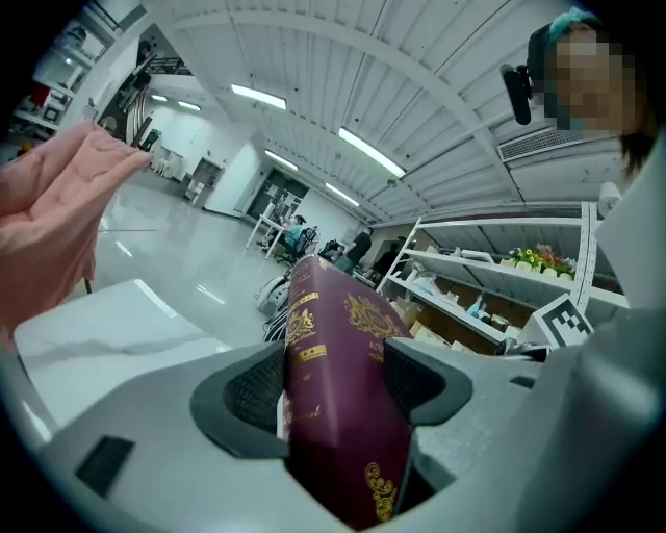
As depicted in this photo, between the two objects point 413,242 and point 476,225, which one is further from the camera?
point 413,242

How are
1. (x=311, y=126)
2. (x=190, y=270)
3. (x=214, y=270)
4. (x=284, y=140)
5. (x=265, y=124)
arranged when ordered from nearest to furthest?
(x=190, y=270), (x=214, y=270), (x=311, y=126), (x=265, y=124), (x=284, y=140)

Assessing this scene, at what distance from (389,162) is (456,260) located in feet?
5.795

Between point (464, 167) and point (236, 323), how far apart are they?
3.254m

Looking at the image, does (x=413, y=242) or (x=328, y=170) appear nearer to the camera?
(x=413, y=242)

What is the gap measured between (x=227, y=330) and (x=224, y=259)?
4.634ft

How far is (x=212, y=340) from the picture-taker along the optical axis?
431mm

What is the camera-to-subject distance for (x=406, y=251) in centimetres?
206.3

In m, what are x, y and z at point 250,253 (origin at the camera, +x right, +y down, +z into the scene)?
(-1.729, -0.215, 2.916)

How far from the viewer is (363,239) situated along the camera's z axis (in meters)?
3.118

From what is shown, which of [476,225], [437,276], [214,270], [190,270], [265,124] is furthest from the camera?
[265,124]

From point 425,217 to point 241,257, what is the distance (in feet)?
11.970

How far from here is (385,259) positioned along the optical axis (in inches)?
121.78

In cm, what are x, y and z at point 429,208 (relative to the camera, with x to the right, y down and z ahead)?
(208.0, -125.0, 313.7)

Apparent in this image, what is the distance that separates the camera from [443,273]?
71.94 inches

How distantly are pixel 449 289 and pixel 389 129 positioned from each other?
2.424 metres

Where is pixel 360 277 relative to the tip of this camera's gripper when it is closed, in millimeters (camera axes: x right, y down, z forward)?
(511, 234, 3265)

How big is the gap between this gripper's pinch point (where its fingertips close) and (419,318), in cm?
170.8

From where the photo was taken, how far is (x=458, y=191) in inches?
83.51

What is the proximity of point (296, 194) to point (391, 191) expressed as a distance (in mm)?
3371

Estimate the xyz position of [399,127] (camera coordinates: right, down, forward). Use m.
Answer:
(0.878, -1.927, 1.714)

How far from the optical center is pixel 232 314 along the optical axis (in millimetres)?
1218

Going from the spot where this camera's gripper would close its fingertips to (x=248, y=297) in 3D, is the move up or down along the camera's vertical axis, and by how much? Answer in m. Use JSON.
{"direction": "down", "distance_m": 0.315}

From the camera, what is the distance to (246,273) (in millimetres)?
2086

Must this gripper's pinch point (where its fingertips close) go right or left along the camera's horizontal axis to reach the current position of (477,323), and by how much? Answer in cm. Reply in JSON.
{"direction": "right", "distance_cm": 92.8}

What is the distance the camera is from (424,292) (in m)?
1.410

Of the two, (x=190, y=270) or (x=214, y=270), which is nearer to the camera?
(x=190, y=270)
